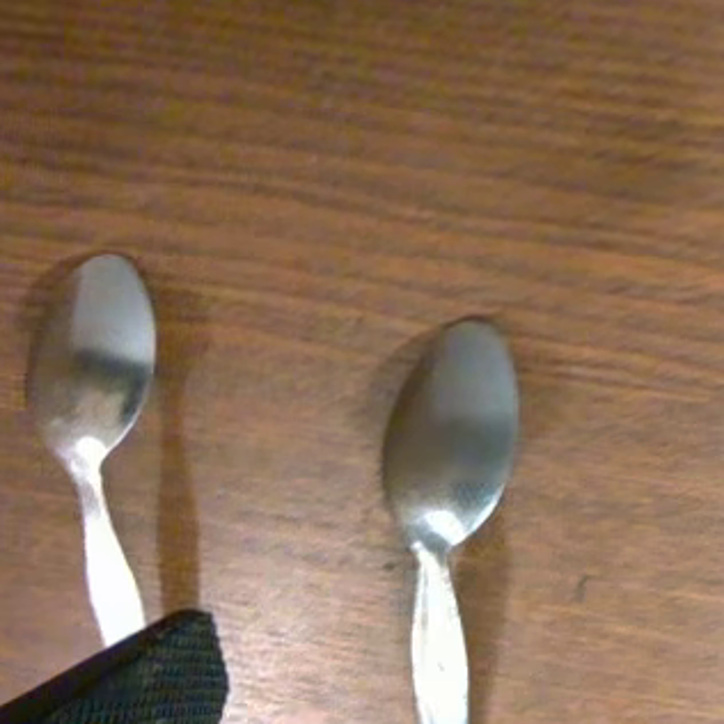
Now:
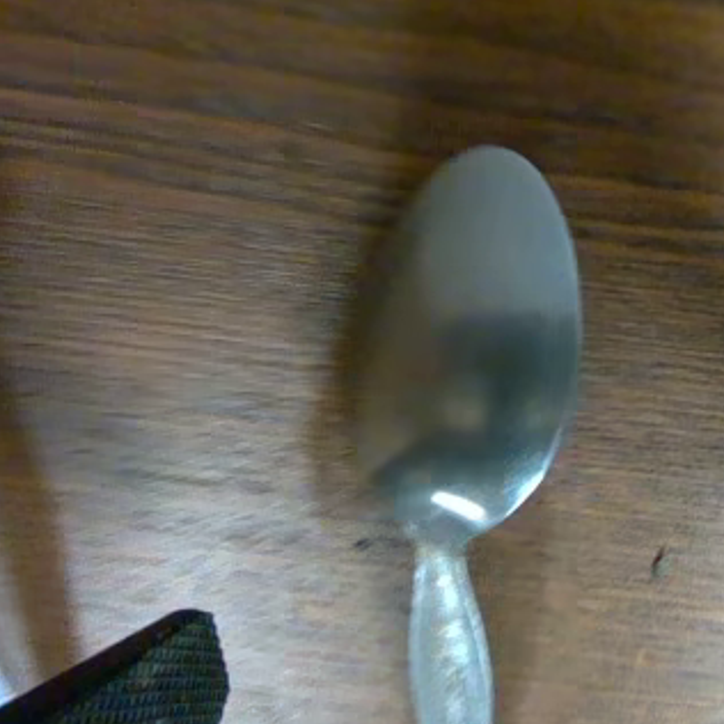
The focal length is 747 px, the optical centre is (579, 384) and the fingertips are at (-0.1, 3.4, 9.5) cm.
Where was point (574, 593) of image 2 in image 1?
[526, 607]
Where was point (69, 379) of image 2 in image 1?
[221, 451]
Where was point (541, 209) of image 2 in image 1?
[499, 355]
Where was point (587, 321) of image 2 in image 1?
[529, 421]
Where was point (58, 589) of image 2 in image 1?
[191, 593]
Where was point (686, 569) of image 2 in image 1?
[600, 592]
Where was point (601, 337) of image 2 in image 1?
[537, 431]
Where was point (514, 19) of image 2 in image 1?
[486, 255]
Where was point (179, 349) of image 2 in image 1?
[287, 434]
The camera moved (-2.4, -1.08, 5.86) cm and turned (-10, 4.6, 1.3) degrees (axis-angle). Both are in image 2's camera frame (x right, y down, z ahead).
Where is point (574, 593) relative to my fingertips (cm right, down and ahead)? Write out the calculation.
In image 1: (526, 607)
Lens distortion: small
With the camera's turn undone = (526, 607) rotated by (10, -4.6, -1.3) degrees = (472, 474)
Disparity in y = 474 - 593 = -119 px
Pixels from centre = 474 - 384 = 90 px
Depth = (focal length · move down - pixels from centre · move ahead) / disparity = (747 · (-1.08) - 90 · 5.86) / (-119) = (-806.76 - 527.4) / (-119) = -1334.16 / (-119) = 11.2 cm
Right of the camera = (x - centre x) · depth / focal length = (574 - 579) · 11.2 / 747 = -0.1 cm
Down from the camera = (y - centre y) · depth / focal length = (593 - 384) · 11.2 / 747 = 3.1 cm
From the fingertips = (right, down, depth) - fingertips = (-0.1, 3.1, 11.2) - (-0.1, 3.4, 9.5) = (0.0, -0.3, 1.7) cm
Between the fingers? no
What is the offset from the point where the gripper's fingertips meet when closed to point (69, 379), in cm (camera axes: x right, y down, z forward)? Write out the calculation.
In image 1: (221, 451)
Lens distortion: small
With the camera's turn undone = (221, 451) rotated by (10, -4.6, -1.3) degrees = (145, 329)
Disparity in x = 145 - 69 = 76 px
Pixels from centre = 145 - 579 = -434 px
Depth = (focal length · move right - pixels from centre · move ahead) / disparity = (747 · (-2.4) - (-434) · 5.86) / 76 = (-1792.8 - (-2543.24)) / 76 = 750.44 / 76 = 9.9 cm
Right of the camera = (x - centre x) · depth / focal length = (69 - 579) · 9.9 / 747 = -6.8 cm
Down from the camera = (y - centre y) · depth / focal length = (379 - 384) · 9.9 / 747 = -0.1 cm
From the fingertips = (right, down, depth) - fingertips = (-6.8, -0.1, 9.9) - (-0.1, 3.4, 9.5) = (-6.7, -3.5, 0.4) cm
Between the fingers? no
